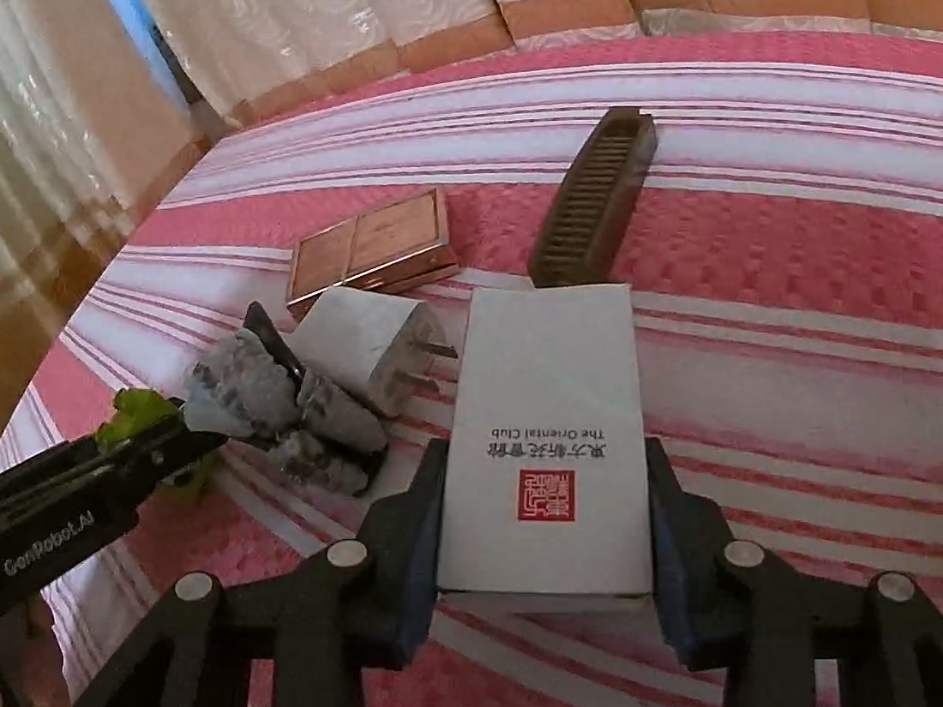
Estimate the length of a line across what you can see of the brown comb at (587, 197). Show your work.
Real size ≈ 2.9 cm
Edges: (559, 187), (633, 214)
Size in pixels = sqrt((633 - 559)^2 + (214 - 187)^2) = 79 px
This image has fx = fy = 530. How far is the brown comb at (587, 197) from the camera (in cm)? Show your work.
Distance = focal length * real size / size in pixels = 530 * 2.9 / 79 = 19.5 cm
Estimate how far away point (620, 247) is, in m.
0.184
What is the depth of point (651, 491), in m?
0.098
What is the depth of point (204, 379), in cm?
12.9
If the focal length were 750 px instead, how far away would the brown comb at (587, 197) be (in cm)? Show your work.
Distance = focal length * real size / size in pixels = 750 * 2.9 / 79 = 27.5 cm
